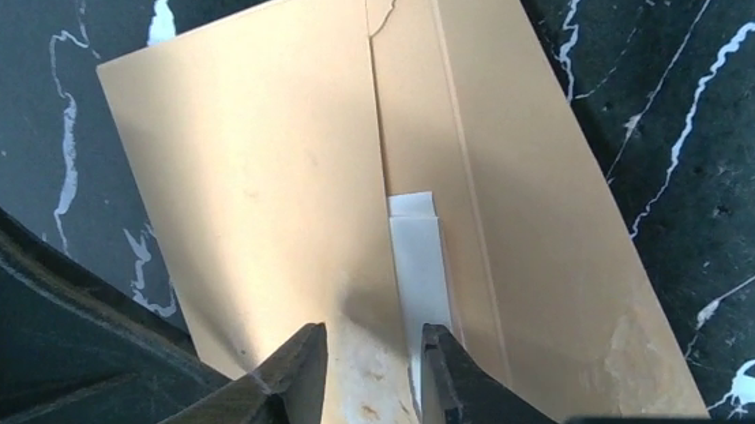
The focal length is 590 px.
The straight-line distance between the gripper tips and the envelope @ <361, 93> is 6 cm.
